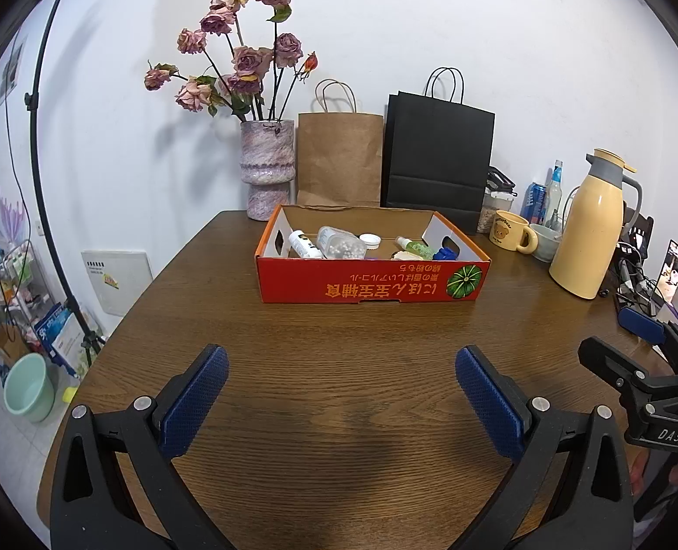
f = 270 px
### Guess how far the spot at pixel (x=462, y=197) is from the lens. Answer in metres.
about 0.583 metres

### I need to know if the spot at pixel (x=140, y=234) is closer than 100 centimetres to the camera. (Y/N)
Y

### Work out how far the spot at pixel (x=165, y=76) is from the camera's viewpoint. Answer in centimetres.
about 37.2 centimetres

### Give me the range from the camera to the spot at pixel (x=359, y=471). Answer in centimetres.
about 17.2 centimetres

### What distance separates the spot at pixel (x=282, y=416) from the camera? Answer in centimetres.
about 21.3 centimetres

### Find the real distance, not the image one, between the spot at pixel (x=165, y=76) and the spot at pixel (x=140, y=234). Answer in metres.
about 0.546 metres

